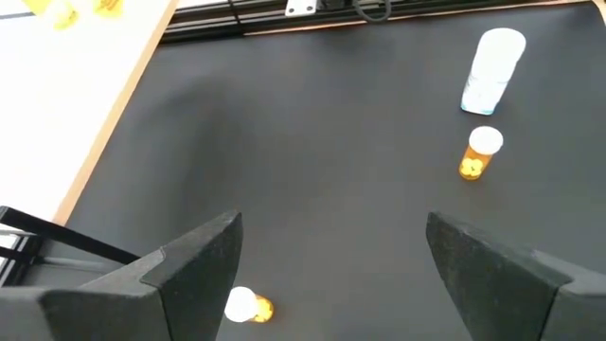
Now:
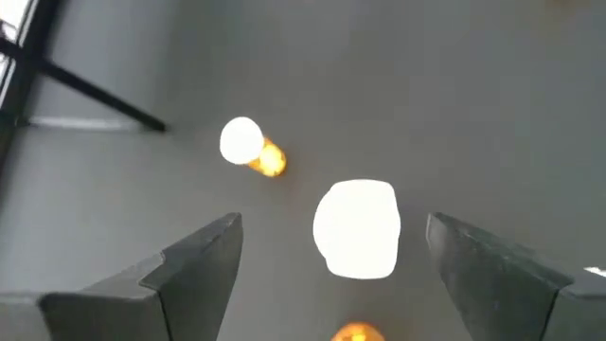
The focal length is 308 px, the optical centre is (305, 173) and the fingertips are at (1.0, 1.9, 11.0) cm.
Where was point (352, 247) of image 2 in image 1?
out of view
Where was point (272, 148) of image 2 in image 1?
[263, 301]
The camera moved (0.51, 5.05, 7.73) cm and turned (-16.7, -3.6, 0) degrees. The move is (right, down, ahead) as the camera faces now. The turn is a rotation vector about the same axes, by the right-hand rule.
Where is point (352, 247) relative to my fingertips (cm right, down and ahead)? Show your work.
Match in image 1: out of view, so can't triangulate
Depth ~ 14.1 cm
Right of the camera = (x - centre x) * depth / focal length = (352 - 305) * 14.1 / 308 = 2.2 cm
Down from the camera = (y - centre y) * depth / focal length = (247 - 173) * 14.1 / 308 = 3.4 cm
Offset = (right, down, depth) - fingertips = (2.2, 3.4, 14.1) - (1.0, 1.9, 11.0) = (1.2, 1.5, 3.1) cm
Between the fingers? no
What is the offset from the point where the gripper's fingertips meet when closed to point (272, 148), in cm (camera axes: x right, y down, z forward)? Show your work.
Match in image 1: (263, 301)
Lens distortion: small
Without the rotation = (263, 301) rotated by (16.7, 3.6, 0) degrees = (285, 204)
Disparity in y = 204 - 148 = 56 px
Pixels from centre = 204 - 173 = 31 px
Depth = (focal length * move down - pixels from centre * move ahead) / disparity = (308 * 5.05 - 31 * 7.73) / 56 = (1555.4 - 239.63) / 56 = 1315.77 / 56 = 23.5 cm
Right of the camera = (x - centre x) * depth / focal length = (272 - 305) * 23.5 / 308 = -2.5 cm
Down from the camera = (y - centre y) * depth / focal length = (148 - 173) * 23.5 / 308 = -1.9 cm
Offset = (right, down, depth) - fingertips = (-2.5, -1.9, 23.5) - (1.0, 1.9, 11.0) = (-3.5, -3.8, 12.5) cm
Between the fingers? no
